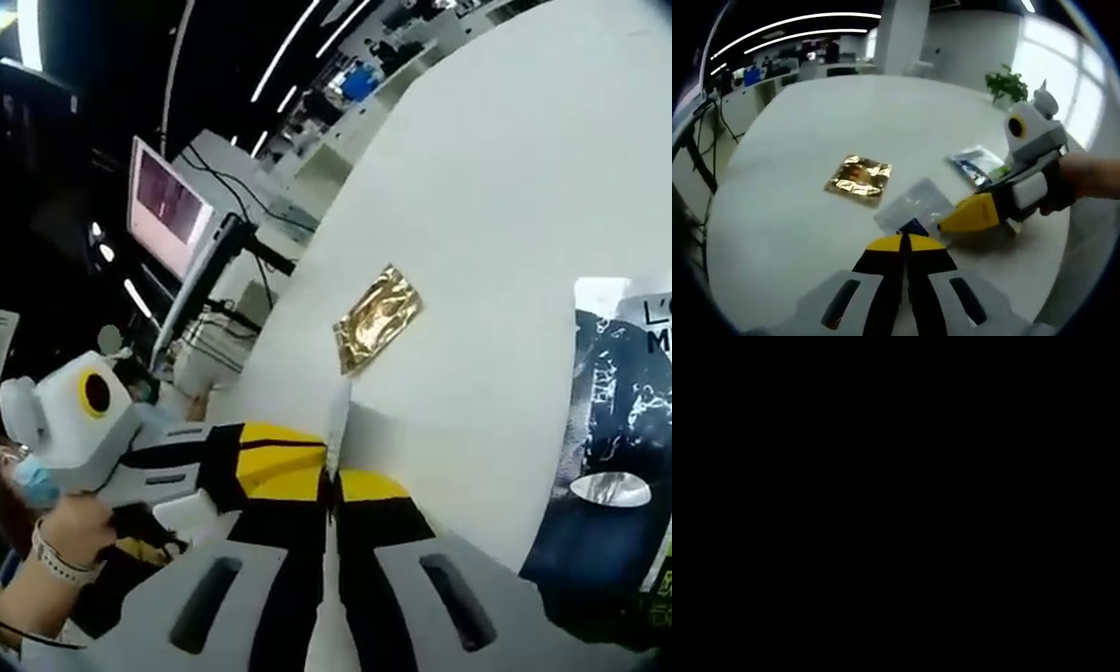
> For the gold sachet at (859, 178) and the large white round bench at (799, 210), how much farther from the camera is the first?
4.5 cm
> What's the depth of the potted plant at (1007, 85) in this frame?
67.2 cm
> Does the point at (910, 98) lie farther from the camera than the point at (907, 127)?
yes
